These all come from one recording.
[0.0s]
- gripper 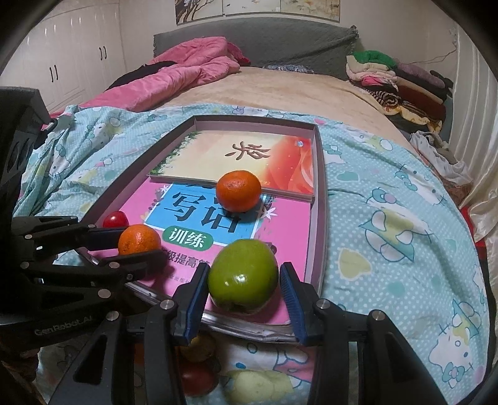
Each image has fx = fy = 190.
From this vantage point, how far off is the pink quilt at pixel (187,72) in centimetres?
64.4
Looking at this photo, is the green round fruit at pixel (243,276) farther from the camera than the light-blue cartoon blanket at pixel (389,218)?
No.
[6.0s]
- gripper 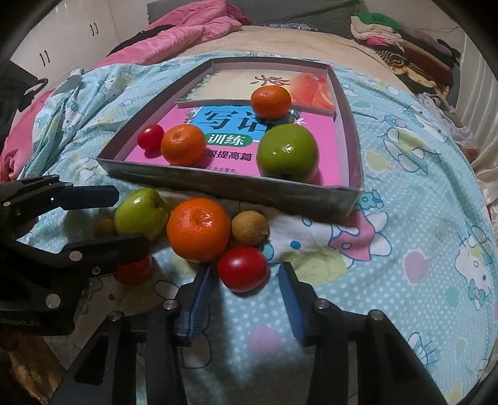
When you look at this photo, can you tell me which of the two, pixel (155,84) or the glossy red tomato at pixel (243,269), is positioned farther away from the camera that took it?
pixel (155,84)
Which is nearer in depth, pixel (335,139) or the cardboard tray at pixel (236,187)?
cardboard tray at pixel (236,187)
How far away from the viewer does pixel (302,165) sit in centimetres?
10.7
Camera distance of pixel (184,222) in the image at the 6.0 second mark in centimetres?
10.6
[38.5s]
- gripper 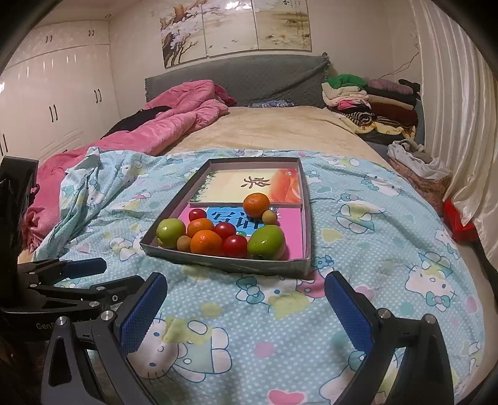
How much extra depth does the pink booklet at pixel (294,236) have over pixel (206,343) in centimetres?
9.6
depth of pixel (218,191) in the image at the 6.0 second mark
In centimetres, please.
12.8
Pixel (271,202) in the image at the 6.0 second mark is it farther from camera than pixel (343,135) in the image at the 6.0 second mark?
No.
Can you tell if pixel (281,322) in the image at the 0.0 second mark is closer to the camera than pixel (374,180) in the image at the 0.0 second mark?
Yes.
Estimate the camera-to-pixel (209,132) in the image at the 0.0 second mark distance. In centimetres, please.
29.9
